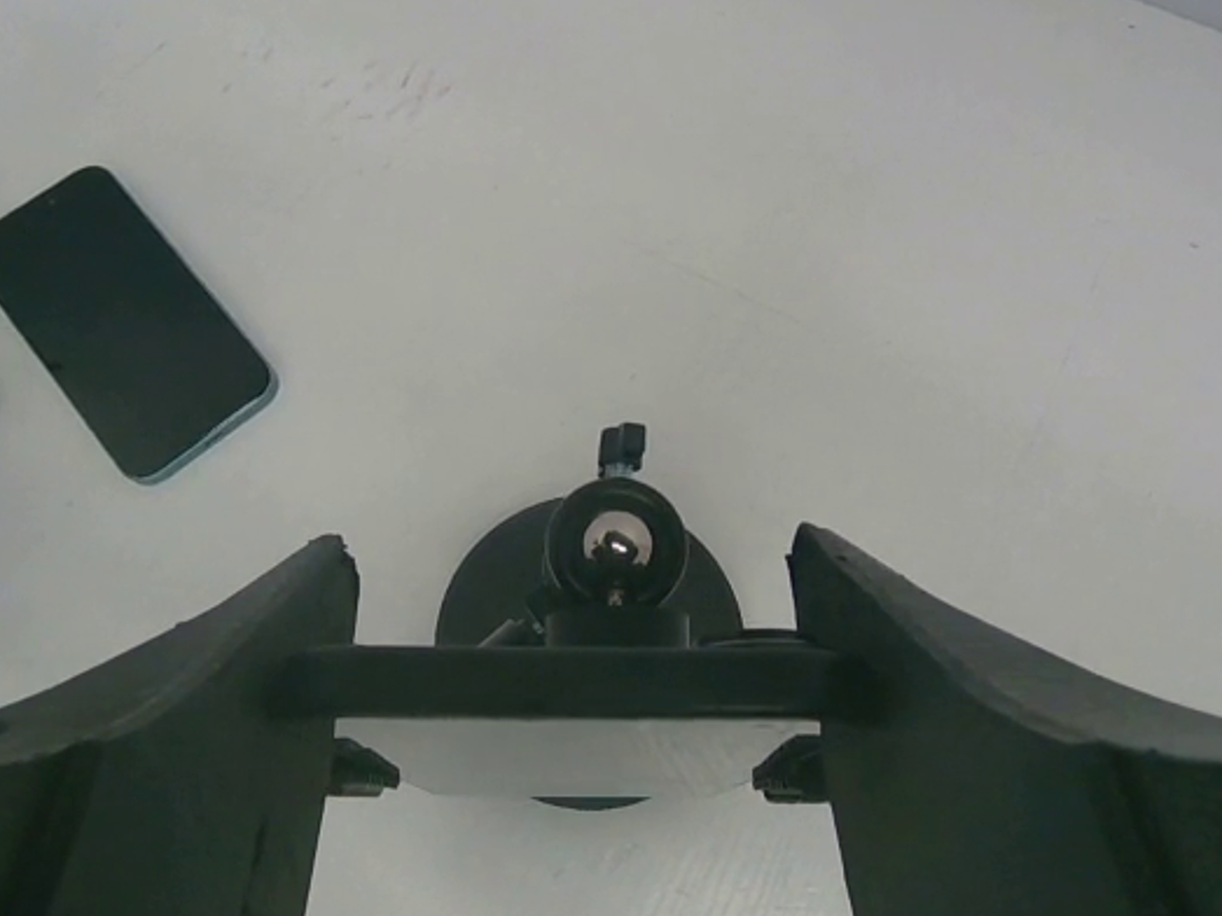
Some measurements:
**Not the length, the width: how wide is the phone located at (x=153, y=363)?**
0.067 meters or so.

